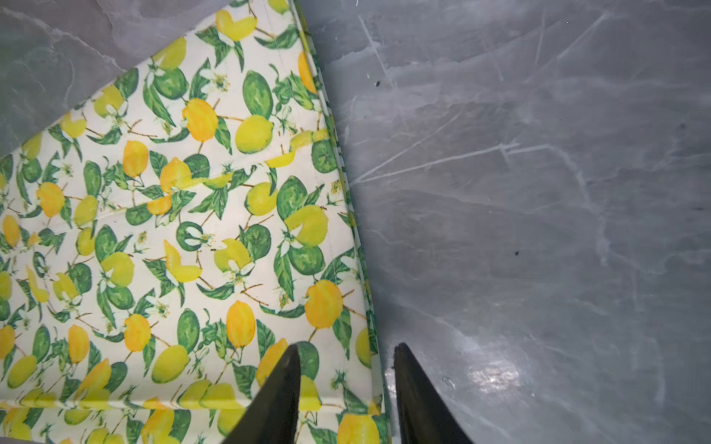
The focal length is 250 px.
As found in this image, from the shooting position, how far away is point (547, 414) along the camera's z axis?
0.398 ft

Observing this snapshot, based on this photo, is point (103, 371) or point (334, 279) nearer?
point (334, 279)

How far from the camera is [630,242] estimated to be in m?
0.12

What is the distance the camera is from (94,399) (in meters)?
0.16

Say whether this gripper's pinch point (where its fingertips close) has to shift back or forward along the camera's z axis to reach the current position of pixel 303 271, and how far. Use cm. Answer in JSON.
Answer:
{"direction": "forward", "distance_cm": 4.9}

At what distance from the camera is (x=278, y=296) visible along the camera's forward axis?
0.478ft

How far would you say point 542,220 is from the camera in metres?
0.13

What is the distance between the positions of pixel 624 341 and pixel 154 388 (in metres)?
0.25

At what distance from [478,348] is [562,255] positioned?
6.1cm

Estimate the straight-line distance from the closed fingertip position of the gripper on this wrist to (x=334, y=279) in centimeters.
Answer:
4.6

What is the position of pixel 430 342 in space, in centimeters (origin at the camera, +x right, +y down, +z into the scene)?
(4.6, 6.5, 13.6)

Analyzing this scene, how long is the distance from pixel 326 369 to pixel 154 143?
0.17 m

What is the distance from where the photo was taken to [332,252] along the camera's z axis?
139 mm

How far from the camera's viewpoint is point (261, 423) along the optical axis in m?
0.06

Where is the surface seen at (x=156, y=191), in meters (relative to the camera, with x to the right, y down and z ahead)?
(-0.125, -0.015, 0.164)

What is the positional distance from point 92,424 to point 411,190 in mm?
269

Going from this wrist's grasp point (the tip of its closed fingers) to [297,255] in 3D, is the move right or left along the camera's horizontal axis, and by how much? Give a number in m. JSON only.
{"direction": "left", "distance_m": 0.028}

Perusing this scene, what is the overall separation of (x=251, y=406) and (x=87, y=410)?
0.22 m

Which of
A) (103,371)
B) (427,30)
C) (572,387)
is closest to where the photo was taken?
(572,387)

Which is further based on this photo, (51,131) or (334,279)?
(51,131)

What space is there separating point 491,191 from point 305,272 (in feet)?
0.36

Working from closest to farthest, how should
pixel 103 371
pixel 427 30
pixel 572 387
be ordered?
pixel 572 387, pixel 427 30, pixel 103 371

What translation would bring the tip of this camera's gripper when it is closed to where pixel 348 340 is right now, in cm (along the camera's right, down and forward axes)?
(0.2, 1.0, 3.4)

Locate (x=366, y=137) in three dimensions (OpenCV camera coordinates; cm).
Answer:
(1.2, -4.4, 15.2)

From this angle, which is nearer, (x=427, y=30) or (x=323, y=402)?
(x=323, y=402)

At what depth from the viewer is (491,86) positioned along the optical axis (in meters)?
0.14

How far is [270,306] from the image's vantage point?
0.15 m
